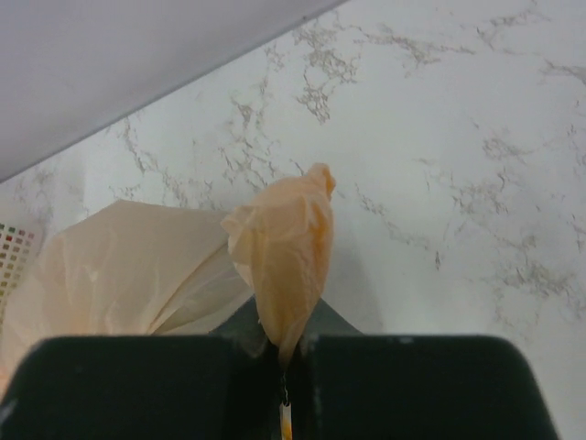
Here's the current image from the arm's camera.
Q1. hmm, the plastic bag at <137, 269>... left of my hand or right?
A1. Easy: left.

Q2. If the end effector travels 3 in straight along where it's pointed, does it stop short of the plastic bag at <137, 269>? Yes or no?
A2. No

